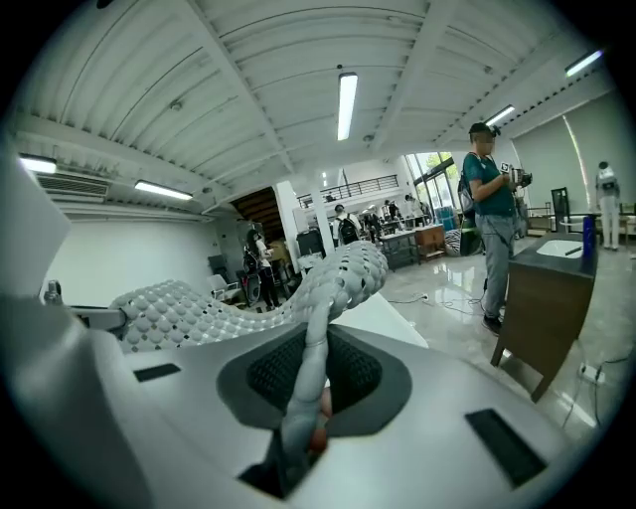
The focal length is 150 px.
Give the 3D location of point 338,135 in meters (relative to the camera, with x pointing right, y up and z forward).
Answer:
(0.311, 1.759, 1.947)

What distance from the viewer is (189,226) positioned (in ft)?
11.209

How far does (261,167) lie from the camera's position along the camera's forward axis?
113.82 inches

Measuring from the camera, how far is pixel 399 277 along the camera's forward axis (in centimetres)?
266.0

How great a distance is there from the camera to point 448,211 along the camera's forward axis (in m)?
4.531

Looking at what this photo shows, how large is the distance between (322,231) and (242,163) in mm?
2136

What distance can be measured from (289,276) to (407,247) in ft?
9.763

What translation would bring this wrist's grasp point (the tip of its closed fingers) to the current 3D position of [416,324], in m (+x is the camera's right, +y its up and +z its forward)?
(1.032, -0.709, 1.194)

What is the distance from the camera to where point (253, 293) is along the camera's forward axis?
242.1cm

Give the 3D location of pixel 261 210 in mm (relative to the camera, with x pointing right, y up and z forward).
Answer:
(-1696, 1238, 4302)

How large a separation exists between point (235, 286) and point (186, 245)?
1831 mm

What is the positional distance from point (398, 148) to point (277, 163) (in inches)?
113.53

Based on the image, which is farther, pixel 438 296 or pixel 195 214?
pixel 195 214

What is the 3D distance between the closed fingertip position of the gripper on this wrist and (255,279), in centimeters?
258.1

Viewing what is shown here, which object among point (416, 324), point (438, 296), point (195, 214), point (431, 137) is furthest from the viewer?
point (195, 214)

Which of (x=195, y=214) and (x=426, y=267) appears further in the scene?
(x=195, y=214)

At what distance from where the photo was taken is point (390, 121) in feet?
6.048

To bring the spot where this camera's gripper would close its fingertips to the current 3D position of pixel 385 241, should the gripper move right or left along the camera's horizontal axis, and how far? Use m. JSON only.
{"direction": "right", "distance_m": 1.450}

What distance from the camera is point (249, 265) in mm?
2418

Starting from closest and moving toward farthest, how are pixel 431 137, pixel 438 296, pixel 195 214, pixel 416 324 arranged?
pixel 416 324 → pixel 438 296 → pixel 431 137 → pixel 195 214

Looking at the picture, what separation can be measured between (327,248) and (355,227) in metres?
0.967

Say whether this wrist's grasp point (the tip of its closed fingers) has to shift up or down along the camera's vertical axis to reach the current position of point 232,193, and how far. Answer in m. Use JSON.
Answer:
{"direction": "up", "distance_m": 1.468}

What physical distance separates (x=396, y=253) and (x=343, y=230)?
1.699m

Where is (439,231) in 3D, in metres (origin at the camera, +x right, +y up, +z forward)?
(2.729, 0.449, 2.812)

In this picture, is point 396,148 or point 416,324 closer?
point 416,324

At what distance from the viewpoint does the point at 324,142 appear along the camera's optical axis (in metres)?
2.538

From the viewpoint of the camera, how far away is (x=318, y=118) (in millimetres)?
1847
